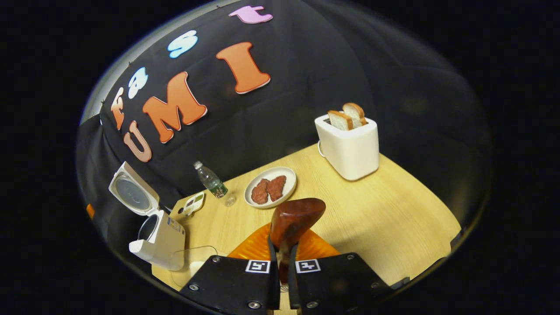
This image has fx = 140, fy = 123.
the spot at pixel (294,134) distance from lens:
0.685 m
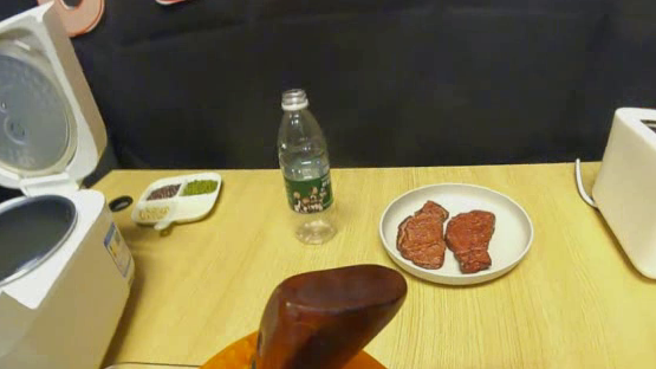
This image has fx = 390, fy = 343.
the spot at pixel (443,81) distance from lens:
0.641 m
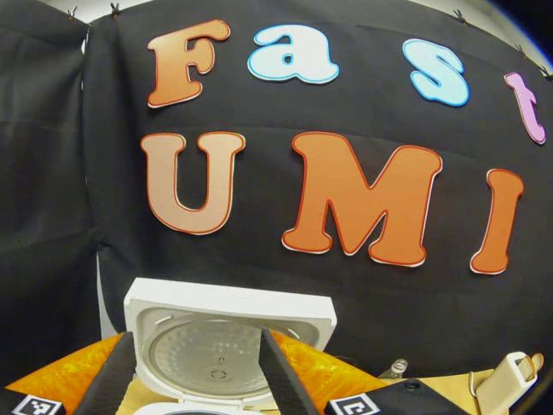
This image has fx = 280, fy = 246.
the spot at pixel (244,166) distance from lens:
0.632 m
